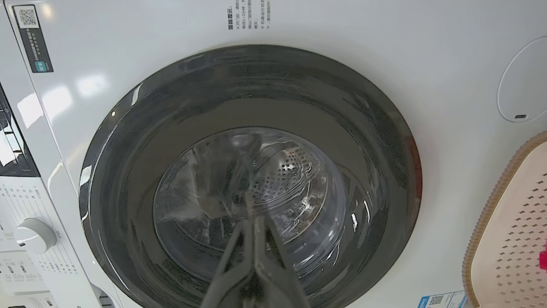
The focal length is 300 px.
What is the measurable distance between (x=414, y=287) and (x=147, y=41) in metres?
0.636

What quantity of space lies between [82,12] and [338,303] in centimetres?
58.9

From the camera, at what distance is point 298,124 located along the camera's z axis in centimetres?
42.9

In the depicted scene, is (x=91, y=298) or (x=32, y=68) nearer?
(x=32, y=68)

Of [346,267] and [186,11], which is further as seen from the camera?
[346,267]

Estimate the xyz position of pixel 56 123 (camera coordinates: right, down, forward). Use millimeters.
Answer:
(-304, -45, 400)

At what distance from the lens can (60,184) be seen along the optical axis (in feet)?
1.443

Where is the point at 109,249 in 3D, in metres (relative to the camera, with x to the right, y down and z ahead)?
(-0.267, 0.153, 0.443)

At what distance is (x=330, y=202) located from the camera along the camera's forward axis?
1.670 feet

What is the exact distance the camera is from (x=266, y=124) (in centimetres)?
42.3

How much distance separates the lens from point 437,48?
42.4cm

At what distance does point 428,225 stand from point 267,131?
1.127ft

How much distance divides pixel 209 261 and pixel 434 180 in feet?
1.373

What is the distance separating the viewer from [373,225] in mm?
490

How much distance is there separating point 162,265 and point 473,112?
21.95 inches

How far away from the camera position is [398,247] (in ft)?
1.654

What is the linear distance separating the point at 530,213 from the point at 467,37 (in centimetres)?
26.6

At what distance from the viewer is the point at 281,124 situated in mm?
426

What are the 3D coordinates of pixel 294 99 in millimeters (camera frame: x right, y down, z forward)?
(27, -71, 410)

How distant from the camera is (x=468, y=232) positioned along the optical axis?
0.556 metres
